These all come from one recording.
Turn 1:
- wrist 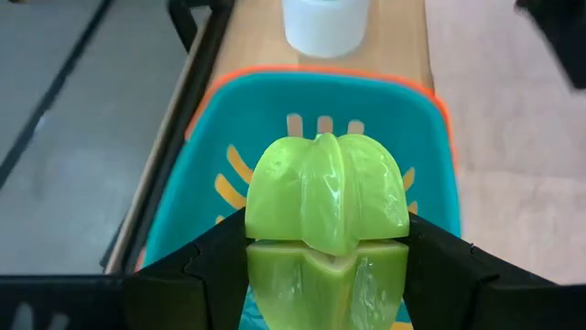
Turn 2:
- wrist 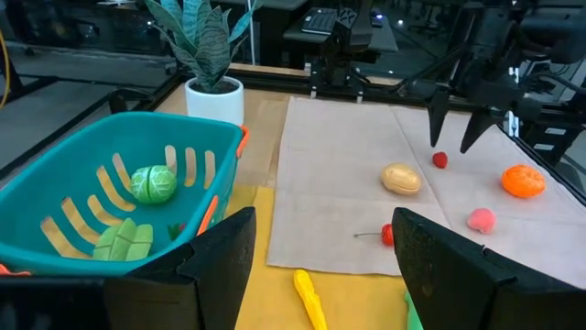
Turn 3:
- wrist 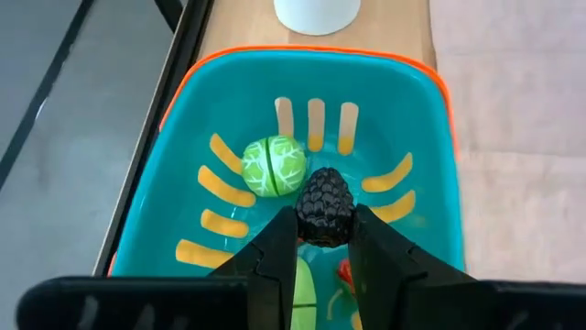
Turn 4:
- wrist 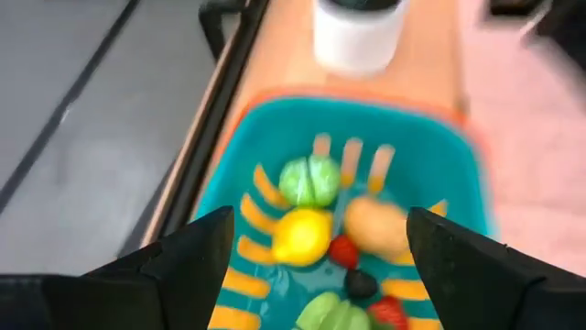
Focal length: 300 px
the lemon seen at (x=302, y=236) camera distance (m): 0.217
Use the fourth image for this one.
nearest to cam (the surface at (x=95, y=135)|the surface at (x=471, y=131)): surface at (x=471, y=131)
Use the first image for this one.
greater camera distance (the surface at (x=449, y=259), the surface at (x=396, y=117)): surface at (x=396, y=117)
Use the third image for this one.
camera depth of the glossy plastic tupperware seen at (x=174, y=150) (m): 0.173
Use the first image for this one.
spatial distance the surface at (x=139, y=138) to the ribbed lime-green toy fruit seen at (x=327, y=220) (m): 1.481
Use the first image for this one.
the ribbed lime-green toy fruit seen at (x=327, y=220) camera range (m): 0.081
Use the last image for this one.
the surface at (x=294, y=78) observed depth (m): 0.345
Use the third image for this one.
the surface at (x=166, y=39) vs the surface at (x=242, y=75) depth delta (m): 1.331
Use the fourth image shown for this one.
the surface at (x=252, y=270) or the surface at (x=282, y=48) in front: surface at (x=252, y=270)
